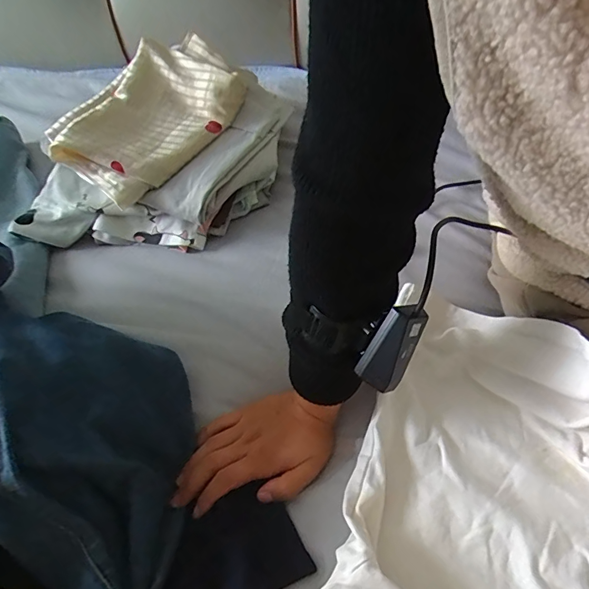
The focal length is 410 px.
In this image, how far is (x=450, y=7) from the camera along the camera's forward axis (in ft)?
0.543

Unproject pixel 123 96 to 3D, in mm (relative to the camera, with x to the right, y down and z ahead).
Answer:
(-237, -273, 563)

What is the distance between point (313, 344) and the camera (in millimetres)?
337

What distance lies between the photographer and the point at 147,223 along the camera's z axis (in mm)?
547

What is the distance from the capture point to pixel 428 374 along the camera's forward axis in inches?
16.20

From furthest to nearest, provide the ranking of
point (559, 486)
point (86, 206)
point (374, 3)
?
1. point (86, 206)
2. point (559, 486)
3. point (374, 3)

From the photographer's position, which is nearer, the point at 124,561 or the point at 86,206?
the point at 124,561

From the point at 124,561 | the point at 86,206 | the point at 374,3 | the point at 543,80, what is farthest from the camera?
the point at 86,206

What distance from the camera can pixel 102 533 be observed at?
29.3 cm

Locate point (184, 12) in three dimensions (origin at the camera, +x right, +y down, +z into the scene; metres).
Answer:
(-0.257, -0.656, 0.950)

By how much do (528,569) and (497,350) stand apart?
175 mm

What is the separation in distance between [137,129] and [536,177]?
1.617ft

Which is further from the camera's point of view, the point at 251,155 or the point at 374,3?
the point at 251,155

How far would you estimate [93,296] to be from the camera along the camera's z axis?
499 mm

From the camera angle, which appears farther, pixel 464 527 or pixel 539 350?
pixel 539 350

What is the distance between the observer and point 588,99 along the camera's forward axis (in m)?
0.156

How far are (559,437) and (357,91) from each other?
0.329 meters

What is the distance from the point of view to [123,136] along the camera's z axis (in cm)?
52.4

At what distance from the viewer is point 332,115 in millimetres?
265

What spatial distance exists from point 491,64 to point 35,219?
0.566 meters

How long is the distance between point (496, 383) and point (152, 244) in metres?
0.445

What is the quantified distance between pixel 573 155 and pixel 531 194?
0.033 meters

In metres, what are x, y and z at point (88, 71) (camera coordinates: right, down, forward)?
(-0.441, -0.478, 0.873)
